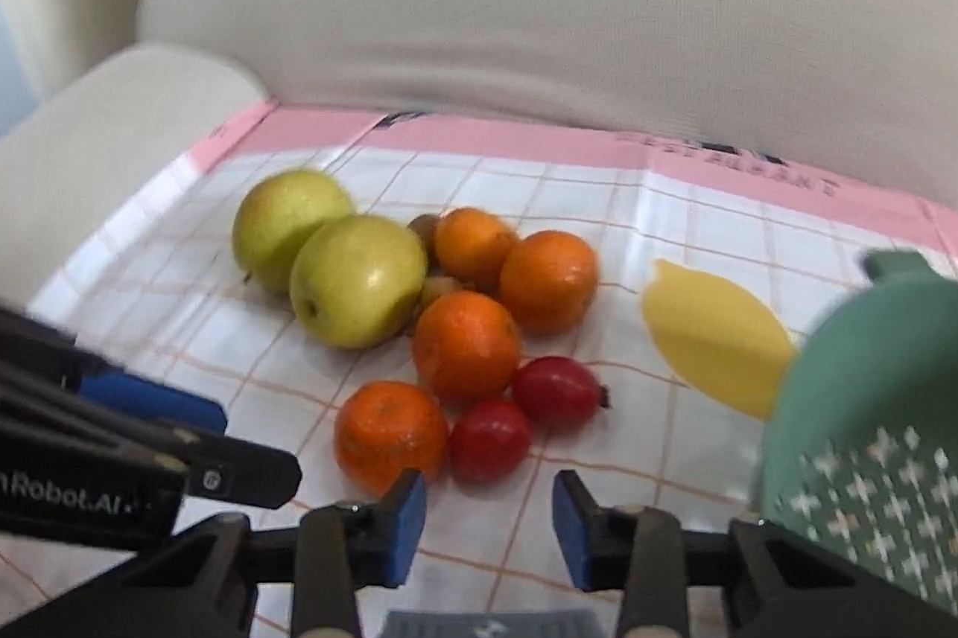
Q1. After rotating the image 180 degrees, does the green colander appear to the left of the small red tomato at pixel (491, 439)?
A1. Yes

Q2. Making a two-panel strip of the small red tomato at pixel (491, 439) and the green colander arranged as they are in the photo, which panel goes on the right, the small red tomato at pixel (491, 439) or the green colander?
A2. The green colander

